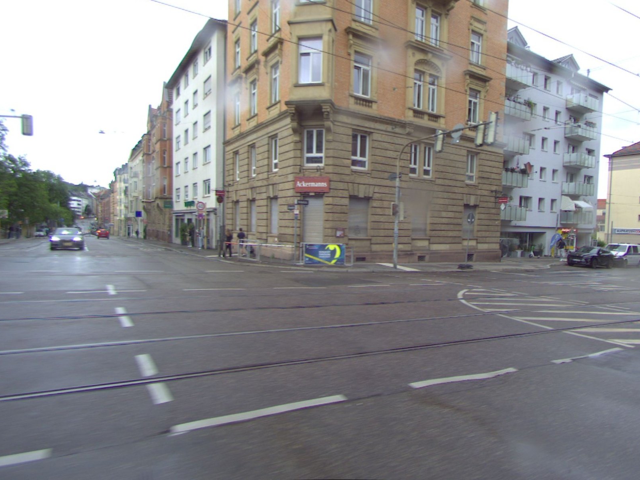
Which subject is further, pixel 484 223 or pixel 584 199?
pixel 584 199

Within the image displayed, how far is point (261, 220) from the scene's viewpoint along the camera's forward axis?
23483mm

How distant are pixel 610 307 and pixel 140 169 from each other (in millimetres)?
66213

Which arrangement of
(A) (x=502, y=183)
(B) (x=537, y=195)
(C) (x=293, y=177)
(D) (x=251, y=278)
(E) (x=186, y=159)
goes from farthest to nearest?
(E) (x=186, y=159) > (B) (x=537, y=195) > (A) (x=502, y=183) > (C) (x=293, y=177) > (D) (x=251, y=278)

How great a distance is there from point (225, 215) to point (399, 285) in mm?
20730

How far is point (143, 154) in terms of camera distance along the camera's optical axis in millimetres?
61198

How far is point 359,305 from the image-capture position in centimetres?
802

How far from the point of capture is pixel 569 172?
129 ft

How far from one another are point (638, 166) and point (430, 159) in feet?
184

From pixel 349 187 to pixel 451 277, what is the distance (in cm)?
806

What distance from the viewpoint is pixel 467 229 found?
2584cm

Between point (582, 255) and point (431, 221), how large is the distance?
13882mm

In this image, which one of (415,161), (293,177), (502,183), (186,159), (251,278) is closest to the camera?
(251,278)

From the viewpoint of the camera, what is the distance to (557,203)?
3750 cm

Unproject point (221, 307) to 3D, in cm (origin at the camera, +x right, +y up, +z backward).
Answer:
(-180, -119, -735)

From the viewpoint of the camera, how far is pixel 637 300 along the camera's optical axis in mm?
9946

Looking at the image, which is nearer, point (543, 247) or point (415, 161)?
point (415, 161)

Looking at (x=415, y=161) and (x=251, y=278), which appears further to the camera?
(x=415, y=161)

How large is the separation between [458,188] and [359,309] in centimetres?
1954

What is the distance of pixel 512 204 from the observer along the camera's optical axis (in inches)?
1330

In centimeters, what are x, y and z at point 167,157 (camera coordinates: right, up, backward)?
(-1880, 973, -4962)

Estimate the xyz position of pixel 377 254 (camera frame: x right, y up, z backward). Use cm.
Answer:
(315, -77, -2151)

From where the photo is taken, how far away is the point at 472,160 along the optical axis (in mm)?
25708
